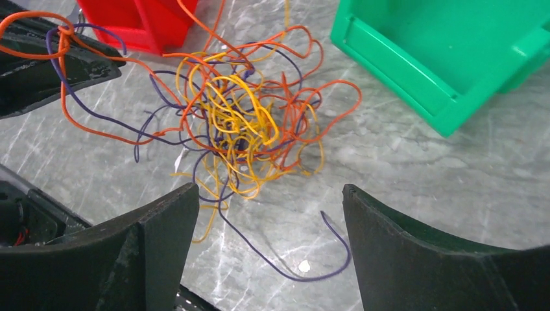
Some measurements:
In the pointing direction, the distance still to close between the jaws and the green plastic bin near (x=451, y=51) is 0.119 m.
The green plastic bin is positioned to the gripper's right.
